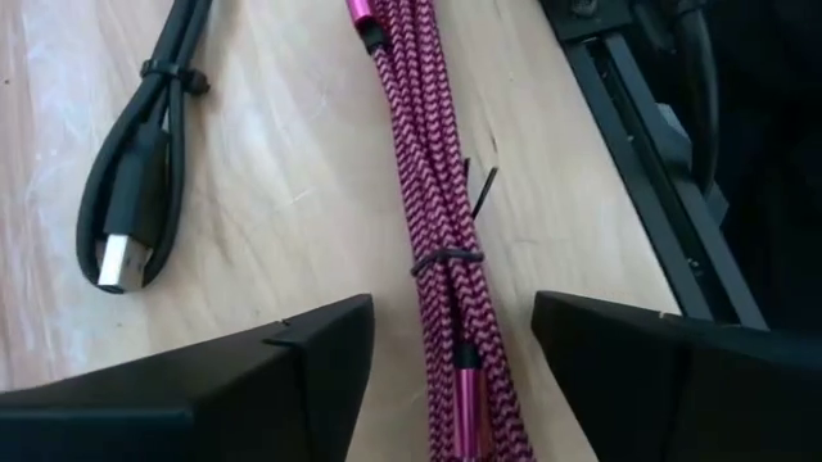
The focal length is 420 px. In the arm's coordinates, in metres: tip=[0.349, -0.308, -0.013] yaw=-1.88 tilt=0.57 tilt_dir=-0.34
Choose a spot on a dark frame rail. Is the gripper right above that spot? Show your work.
Dark frame rail: pixel (655, 168)
Where the gripper would land: (452, 307)
Offset right in the picture ≈ 0.064 m
Offset up in the picture ≈ 0.043 m
Picture right, in the arm's axes = (cos(yaw), sin(yaw)) = (cos(-1.88), sin(-1.88)) = (-0.304, -0.953)
Picture up, in the arm's axes = (-sin(yaw), cos(yaw)) = (0.953, -0.304)
Move = offset right × picture right + offset up × picture up = 0.064 × (-0.304, -0.953) + 0.043 × (0.953, -0.304) = (0.022, -0.074) m
Goal = tip + move = (0.349, -0.308) + (0.022, -0.074) = (0.371, -0.382) m
Length of the move = √(0.022² + (-0.074)²) = 0.077 m
Lined up (within 0.02 m)? 0.077 ≥ 0.02, so no
